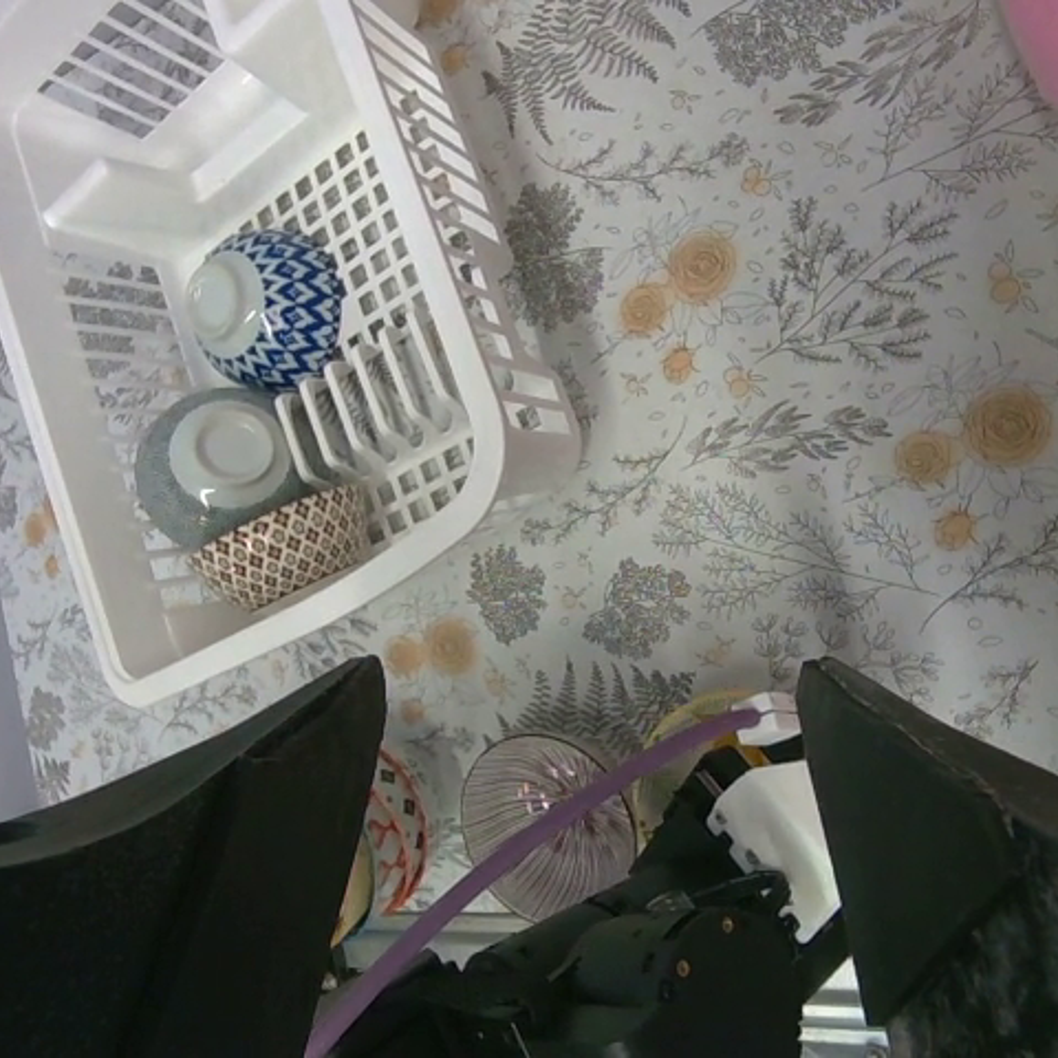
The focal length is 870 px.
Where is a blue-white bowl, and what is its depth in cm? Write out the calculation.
Position in the image: (265, 298)
Endpoints: (266, 232), (266, 389)
Span in the image = 389 - 232 = 157 px
Physical span ≈ 10.2 cm
Distance from the camera = focal length · physical span / span in the image = 870 · 10.2 / 157 = 56.5 cm
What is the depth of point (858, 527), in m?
0.46
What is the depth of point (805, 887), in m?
0.29
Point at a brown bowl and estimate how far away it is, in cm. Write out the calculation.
Position in the image: (305, 541)
Endpoints: (209, 586), (365, 514)
Span in the image = √((365 - 209)² + (586 - 514)²) = 172 px
Physical span ≈ 10.0 cm
Distance from the camera = focal length · physical span / span in the image = 870 · 10.0 / 172 = 50.6 cm
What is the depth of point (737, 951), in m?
0.25
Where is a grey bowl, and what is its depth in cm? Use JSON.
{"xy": [192, 523], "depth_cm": 53.6}
